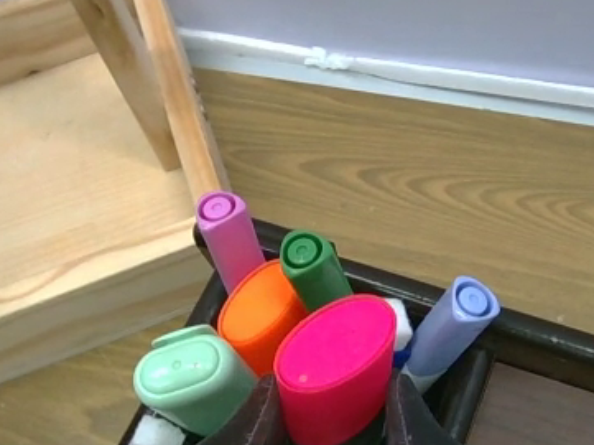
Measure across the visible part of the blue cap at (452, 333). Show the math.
Actual size ≈ 1.2 cm
Endpoints: (429, 313), (467, 347)
Size in the image = √((467 - 429)² + (347 - 313)²) = 51 px
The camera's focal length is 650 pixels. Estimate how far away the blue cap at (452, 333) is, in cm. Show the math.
Distance from the camera = focal length × actual size / size in the image = 650 × 1.2 / 51 = 15.3 cm
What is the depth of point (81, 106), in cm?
42.0
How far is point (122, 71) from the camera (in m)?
0.323
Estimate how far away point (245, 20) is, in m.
0.439
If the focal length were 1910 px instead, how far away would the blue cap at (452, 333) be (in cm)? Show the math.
Distance from the camera = focal length × actual size / size in the image = 1910 × 1.2 / 51 = 44.9 cm
